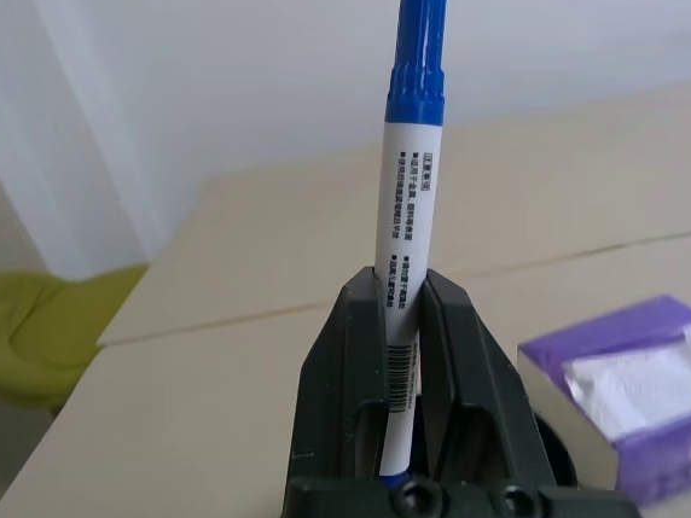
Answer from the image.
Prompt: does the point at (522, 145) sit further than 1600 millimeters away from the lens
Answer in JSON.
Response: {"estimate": false}

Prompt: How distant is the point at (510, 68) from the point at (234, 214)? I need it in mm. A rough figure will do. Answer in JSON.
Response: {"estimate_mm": 555}

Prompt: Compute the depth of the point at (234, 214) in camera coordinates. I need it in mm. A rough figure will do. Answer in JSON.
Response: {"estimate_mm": 790}

